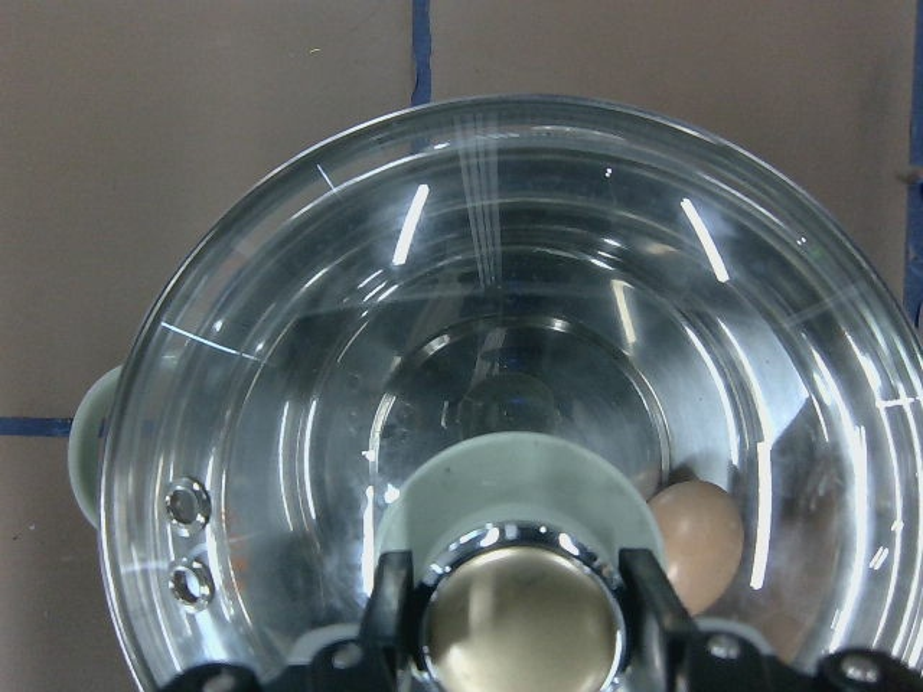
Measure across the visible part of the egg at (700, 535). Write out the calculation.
Physical size: about 4.4 cm
Edges: (687, 482), (717, 598)
Size in the image = sqrt((717 - 687)^2 + (598 - 482)^2) = 120 px
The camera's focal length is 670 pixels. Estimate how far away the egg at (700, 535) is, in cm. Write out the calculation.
Distance = focal length * physical size / size in the image = 670 * 4.4 / 120 = 24.6 cm
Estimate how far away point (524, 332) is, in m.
0.292
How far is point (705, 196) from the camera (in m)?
0.201
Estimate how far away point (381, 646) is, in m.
0.115
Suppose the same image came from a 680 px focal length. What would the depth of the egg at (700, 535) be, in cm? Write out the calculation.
Distance = focal length * physical size / size in the image = 680 * 4.4 / 120 = 24.9 cm
